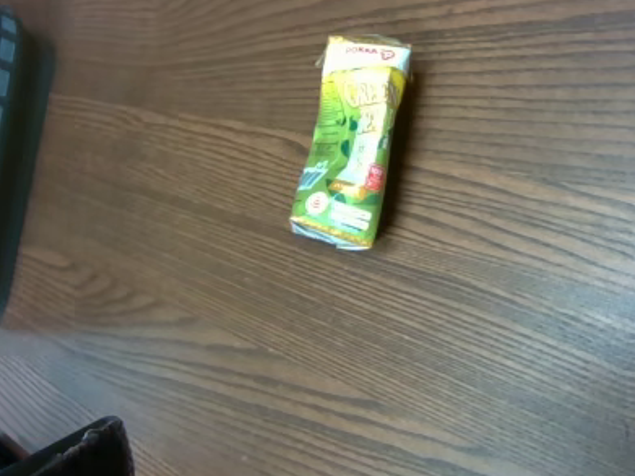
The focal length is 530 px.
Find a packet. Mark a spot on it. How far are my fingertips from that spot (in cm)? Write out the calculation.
Where the fingertips would meet: pixel (380, 449), depth ≈ 9.5 cm
Packet: pixel (338, 203), depth ≈ 32.7 cm
Forward = object depth − fingertip depth = 32.7 − 9.5 = 23.2 cm
Right of the fingertips ≈ -2.6 cm
Down from the fingertips ≈ -6.7 cm
Total distance = √(forward² + right² + down²) = √(23.2² + (-2.6)² + (-6.7)²) = 24.3 cm
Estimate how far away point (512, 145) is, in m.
0.33
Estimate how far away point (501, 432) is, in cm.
30.7
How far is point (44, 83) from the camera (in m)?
0.58
